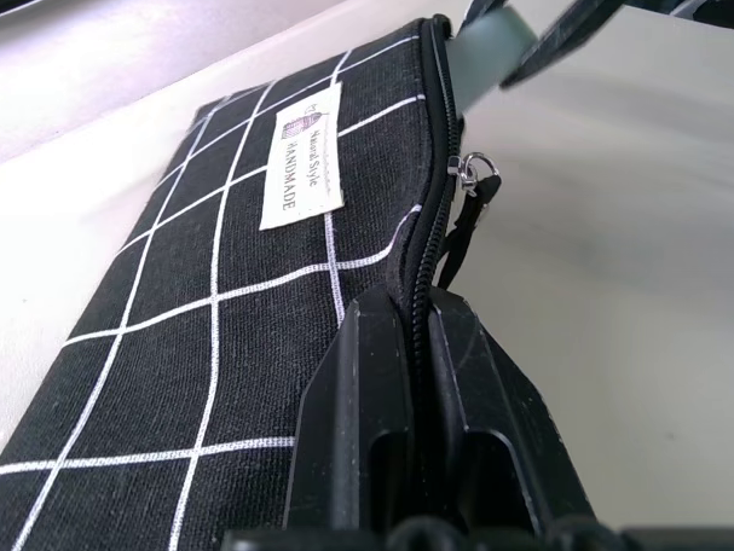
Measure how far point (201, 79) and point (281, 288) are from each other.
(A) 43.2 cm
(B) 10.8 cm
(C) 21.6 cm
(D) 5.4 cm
(C)
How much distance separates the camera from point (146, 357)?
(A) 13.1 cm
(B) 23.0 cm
(A)
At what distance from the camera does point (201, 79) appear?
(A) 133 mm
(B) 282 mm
(B)
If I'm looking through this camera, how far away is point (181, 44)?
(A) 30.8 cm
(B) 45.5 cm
(A)
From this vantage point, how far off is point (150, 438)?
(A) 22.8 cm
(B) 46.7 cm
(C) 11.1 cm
(C)
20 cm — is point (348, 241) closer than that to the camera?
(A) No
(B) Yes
(B)
